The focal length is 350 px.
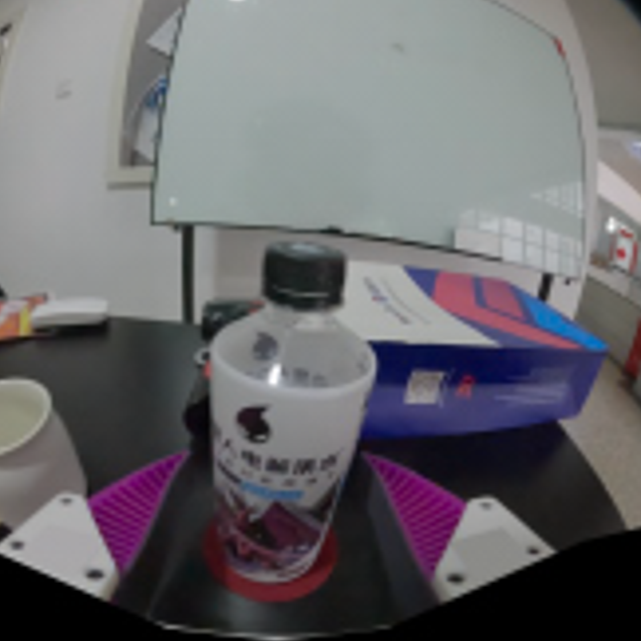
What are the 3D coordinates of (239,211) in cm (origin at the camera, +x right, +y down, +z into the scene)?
(-17.5, -24.3, 72.8)

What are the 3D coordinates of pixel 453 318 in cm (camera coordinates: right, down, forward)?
(15.9, -0.3, 39.2)

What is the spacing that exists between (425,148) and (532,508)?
2.457 ft

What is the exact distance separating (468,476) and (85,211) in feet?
4.692

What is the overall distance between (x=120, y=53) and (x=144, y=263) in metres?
0.870

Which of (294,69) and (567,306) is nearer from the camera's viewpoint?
(294,69)

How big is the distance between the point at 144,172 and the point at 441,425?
119.5 cm

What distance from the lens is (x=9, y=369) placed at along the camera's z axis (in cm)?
29.5

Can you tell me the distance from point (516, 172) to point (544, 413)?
0.684 metres

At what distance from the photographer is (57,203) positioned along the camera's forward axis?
1034mm

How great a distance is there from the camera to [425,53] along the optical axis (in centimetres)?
64.3

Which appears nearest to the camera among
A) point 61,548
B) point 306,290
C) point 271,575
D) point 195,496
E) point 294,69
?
point 61,548

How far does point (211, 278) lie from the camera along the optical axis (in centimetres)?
118.9

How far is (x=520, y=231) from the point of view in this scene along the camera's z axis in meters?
0.798

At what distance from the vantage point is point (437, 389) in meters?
0.325

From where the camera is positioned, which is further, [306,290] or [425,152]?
[425,152]

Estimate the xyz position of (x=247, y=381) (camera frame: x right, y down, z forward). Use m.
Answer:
(-0.024, 0.020, 0.112)

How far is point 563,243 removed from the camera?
82.5cm

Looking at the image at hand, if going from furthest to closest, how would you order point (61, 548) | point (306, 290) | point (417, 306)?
point (417, 306)
point (306, 290)
point (61, 548)

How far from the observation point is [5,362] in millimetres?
304

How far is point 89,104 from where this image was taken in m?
0.896

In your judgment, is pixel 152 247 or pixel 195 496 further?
pixel 152 247

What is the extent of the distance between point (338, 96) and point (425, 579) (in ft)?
2.727
